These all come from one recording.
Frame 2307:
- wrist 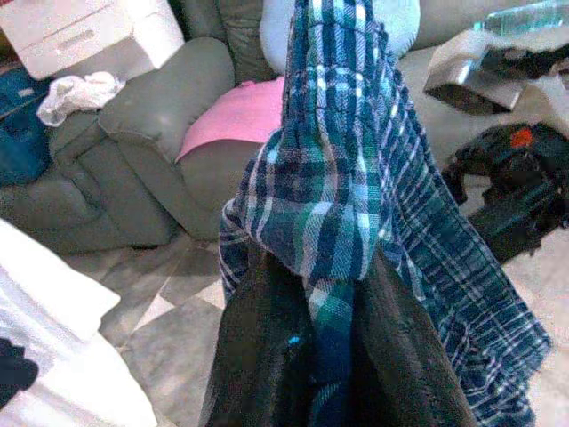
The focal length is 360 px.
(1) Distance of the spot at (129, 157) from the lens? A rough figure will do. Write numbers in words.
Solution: nine hundred ninety-nine millimetres
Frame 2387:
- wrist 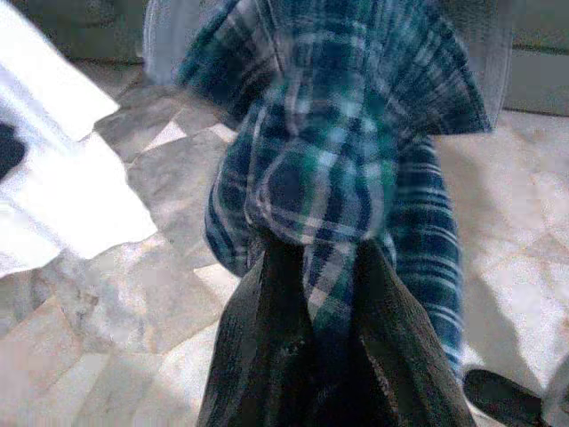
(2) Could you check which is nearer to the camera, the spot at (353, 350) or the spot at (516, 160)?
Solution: the spot at (353, 350)
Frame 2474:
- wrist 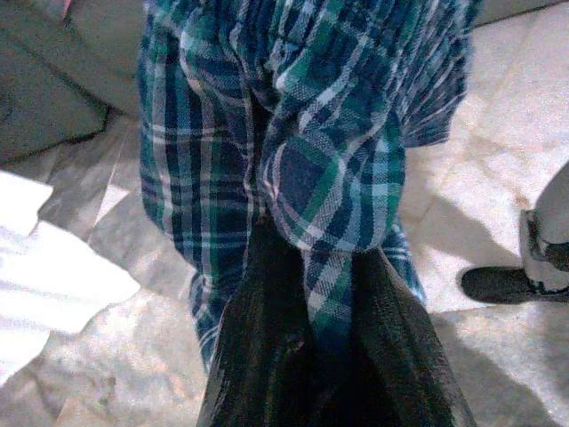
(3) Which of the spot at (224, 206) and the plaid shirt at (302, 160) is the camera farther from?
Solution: the spot at (224, 206)
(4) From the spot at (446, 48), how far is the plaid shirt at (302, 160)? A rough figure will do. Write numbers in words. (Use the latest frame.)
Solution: fifty-five millimetres
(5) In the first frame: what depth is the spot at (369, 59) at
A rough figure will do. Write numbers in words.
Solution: eighty-one millimetres
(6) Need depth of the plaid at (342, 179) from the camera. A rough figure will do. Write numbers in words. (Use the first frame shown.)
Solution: sixty-six millimetres
